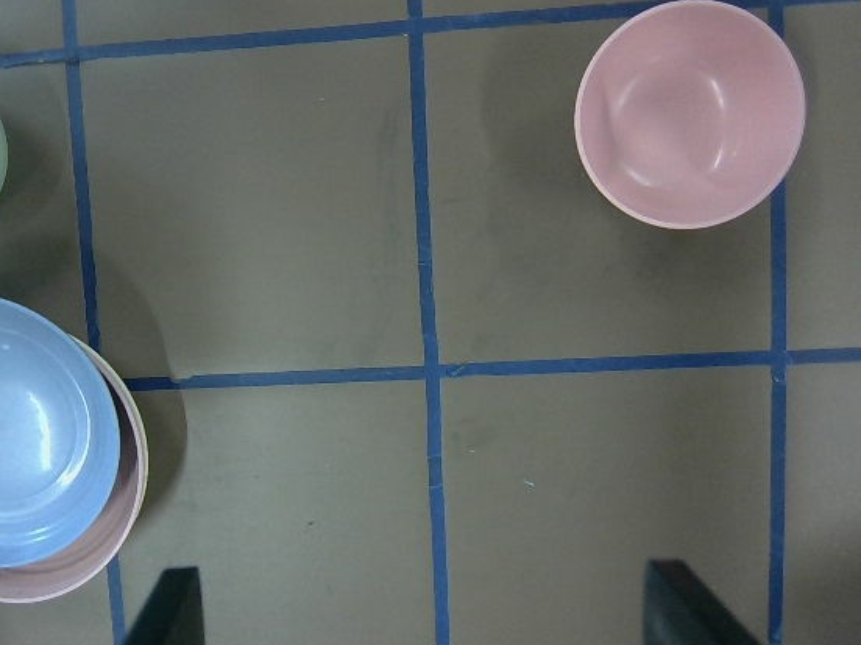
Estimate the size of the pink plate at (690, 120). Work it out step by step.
Physical size ≈ 13.7 cm
Opposite edges: (689, 0), (689, 228)
Size in pixels = 228 - 0 = 228 px
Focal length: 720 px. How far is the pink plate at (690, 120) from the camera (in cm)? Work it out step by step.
Depth = focal length * physical size / size in pixels = 720 * 13.7 / 228 = 43.3 cm
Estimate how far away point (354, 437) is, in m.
0.526
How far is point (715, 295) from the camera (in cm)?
50.0
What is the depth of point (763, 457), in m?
0.508
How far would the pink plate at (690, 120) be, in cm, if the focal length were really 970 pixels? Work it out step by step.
Depth = focal length * physical size / size in pixels = 970 * 13.7 / 228 = 58.3 cm
